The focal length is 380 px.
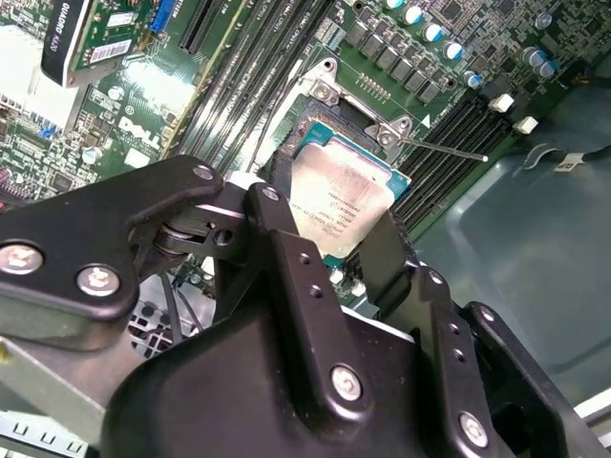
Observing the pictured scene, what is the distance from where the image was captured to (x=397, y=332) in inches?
3.80

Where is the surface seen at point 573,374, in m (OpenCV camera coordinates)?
(0.095, 0.053, 0.132)

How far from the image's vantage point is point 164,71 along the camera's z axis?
21.3 cm

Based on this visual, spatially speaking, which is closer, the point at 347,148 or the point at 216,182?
the point at 216,182

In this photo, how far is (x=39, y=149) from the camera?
0.239 meters

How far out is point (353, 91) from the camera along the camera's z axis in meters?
0.216

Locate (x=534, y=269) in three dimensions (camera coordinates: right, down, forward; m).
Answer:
(0.108, 0.021, 0.177)

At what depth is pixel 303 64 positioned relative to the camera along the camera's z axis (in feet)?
0.683

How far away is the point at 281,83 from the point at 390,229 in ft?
0.378

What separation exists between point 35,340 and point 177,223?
4.8cm

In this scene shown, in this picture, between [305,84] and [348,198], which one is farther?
[305,84]

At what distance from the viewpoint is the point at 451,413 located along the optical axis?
0.069 m

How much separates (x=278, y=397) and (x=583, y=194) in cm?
18.1

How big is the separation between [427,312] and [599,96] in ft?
0.572

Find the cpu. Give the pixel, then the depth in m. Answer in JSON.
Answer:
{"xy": [346, 197], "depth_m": 0.153}

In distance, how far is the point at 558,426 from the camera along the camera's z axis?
8.4cm

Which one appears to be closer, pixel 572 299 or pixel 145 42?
pixel 572 299

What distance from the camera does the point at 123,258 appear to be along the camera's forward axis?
2.75 inches
